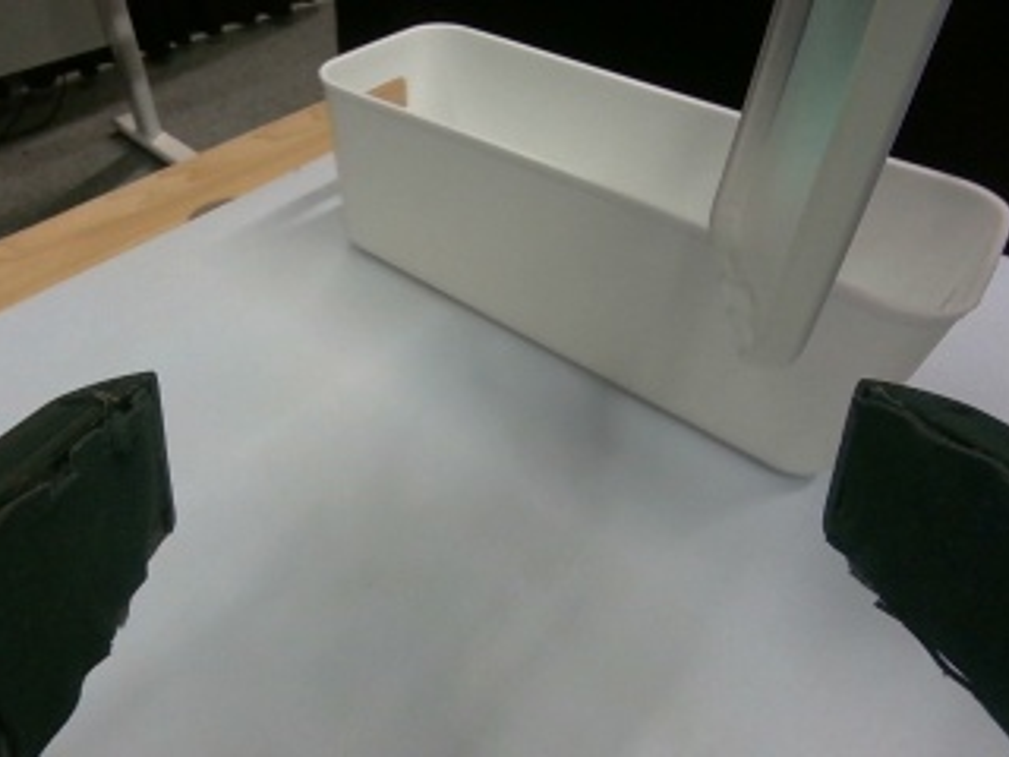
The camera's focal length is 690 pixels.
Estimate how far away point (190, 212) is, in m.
0.440
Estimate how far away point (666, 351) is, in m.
0.273
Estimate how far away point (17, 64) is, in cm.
146.0
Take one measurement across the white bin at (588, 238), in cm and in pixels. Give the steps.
Actual size ≈ 12.8 cm
Opposite edges: (597, 371), (682, 97)
Size in the image = √((682 − 597)² + (371 − 97)²) = 287 px
